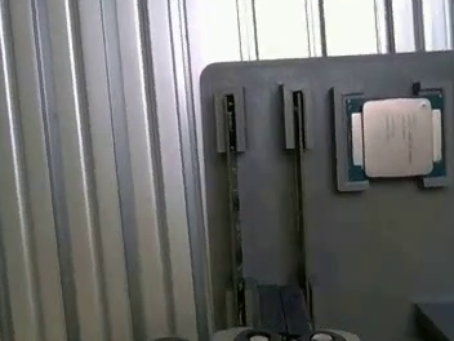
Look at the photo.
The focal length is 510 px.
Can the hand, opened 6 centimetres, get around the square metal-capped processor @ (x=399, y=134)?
yes
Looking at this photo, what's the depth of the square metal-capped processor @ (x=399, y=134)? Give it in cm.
27.4
